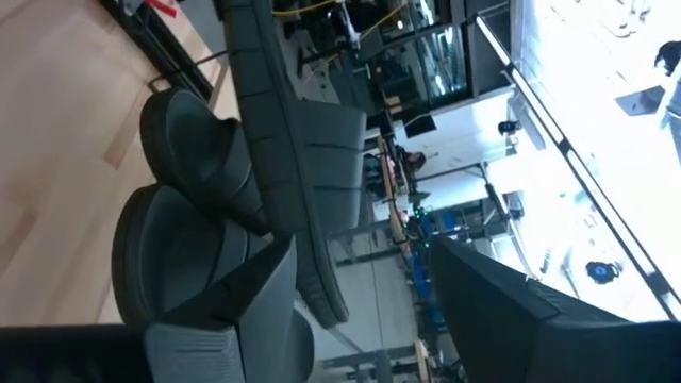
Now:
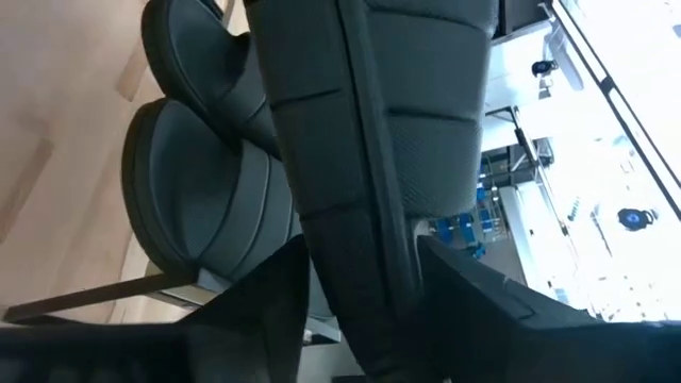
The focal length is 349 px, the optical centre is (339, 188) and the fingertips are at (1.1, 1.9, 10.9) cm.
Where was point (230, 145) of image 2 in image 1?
[212, 222]
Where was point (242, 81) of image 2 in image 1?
[227, 163]
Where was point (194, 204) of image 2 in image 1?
[177, 279]
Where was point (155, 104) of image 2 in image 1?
[149, 189]
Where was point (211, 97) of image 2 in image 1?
[198, 180]
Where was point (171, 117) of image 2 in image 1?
[162, 201]
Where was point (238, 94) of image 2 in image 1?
[224, 174]
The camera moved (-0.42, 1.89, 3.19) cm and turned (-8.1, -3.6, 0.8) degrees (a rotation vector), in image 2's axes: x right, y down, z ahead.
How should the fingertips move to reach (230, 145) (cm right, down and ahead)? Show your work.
In image 1: (212, 222)
Lens distortion: small
Corrected for the turn = (212, 222) rotated by (8.1, 3.6, -0.8) degrees = (237, 174)
Disparity in y = 174 − 145 = 29 px
Pixels from centre = 174 − 188 = -14 px
Depth = (focal length × move down − pixels from centre × move ahead) ÷ disparity = (349 × 1.89 − (-14) × 3.19) ÷ 29 = (659.61 − (-44.66)) ÷ 29 = 704.27 ÷ 29 = 24.3 cm
Right of the camera = (x − centre x) × depth ÷ focal length = (230 − 339) × 24.3 ÷ 349 = -7.6 cm
Down from the camera = (y − centre y) × depth ÷ focal length = (145 − 188) × 24.3 ÷ 349 = -3.0 cm
Offset = (right, down, depth) − fingertips = (-7.6, -3.0, 24.3) − (1.1, 1.9, 10.9) = (-8.7, -4.9, 13.4) cm
Between the fingers? no
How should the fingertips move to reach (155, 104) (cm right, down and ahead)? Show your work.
In image 1: (149, 189)
Lens distortion: small
Corrected for the turn = (149, 189) rotated by (8.1, 3.6, -0.8) degrees = (175, 143)
Disparity in y = 143 − 104 = 39 px
Pixels from centre = 143 − 188 = -45 px
Depth = (focal length × move down − pixels from centre × move ahead) ÷ disparity = (349 × 1.89 − (-45) × 3.19) ÷ 39 = (659.61 − (-143.55)) ÷ 39 = 803.16 ÷ 39 = 20.6 cm
Right of the camera = (x − centre x) × depth ÷ focal length = (155 − 339) × 20.6 ÷ 349 = -10.9 cm
Down from the camera = (y − centre y) × depth ÷ focal length = (104 − 188) × 20.6 ÷ 349 = -5.0 cm
Offset = (right, down, depth) − fingertips = (-10.9, -5.0, 20.6) − (1.1, 1.9, 10.9) = (-12.0, -6.9, 9.7) cm
Between the fingers? no
